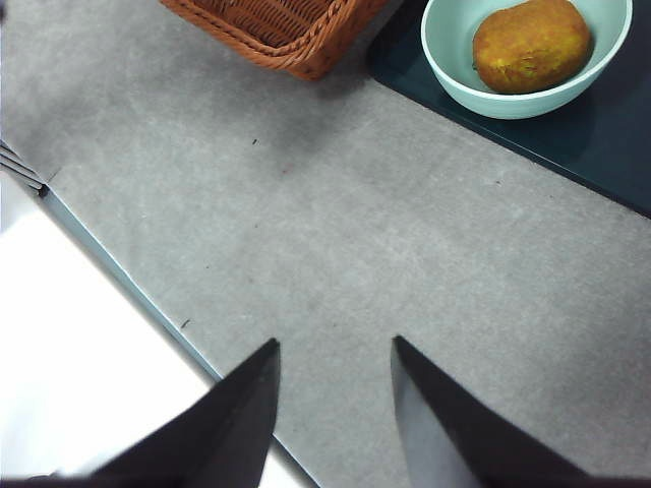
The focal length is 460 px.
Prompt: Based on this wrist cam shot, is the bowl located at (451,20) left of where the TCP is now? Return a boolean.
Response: False

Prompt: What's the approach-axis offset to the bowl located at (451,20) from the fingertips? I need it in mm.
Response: 250

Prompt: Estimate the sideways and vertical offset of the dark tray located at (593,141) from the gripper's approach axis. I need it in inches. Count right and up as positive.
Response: (6.7, 1.0)

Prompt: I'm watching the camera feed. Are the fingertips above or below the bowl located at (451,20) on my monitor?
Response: Below

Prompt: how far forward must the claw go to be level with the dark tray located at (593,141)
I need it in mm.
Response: 200

